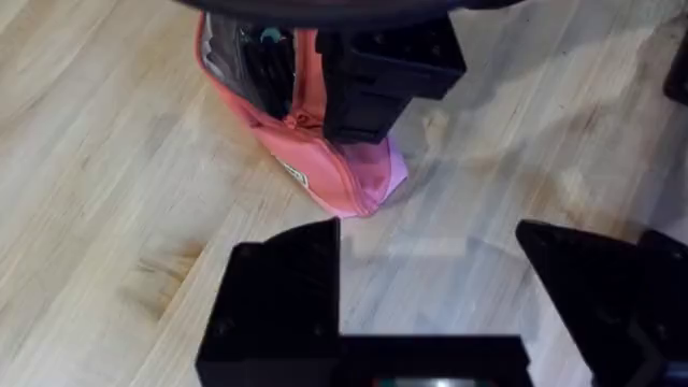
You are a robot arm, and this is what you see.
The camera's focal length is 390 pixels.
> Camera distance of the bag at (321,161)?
About 286 mm from the camera.
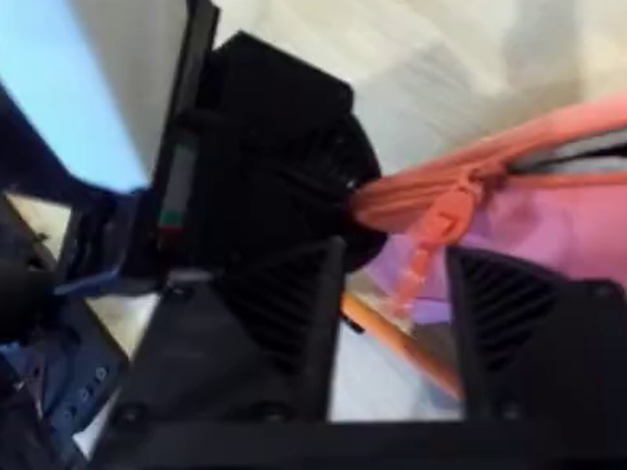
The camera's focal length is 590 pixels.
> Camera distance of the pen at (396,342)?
About 319 mm from the camera.
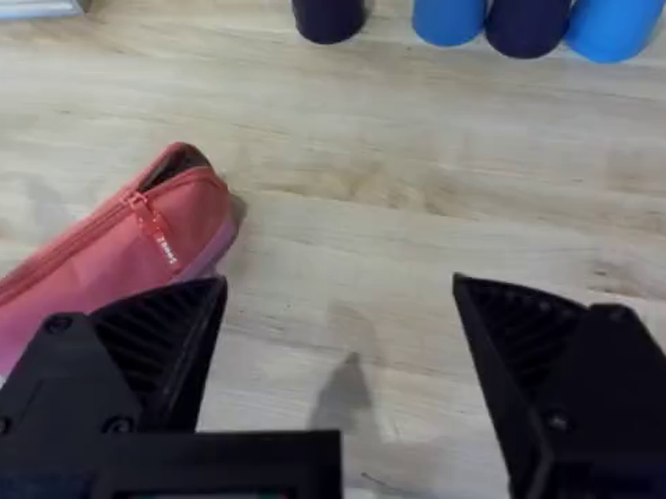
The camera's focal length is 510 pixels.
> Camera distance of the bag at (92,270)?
About 369 mm from the camera.
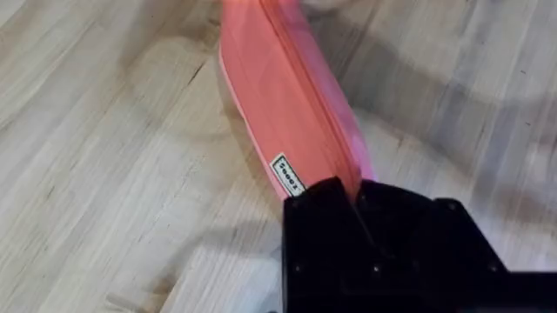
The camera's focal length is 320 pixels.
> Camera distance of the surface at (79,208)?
About 285 mm from the camera.
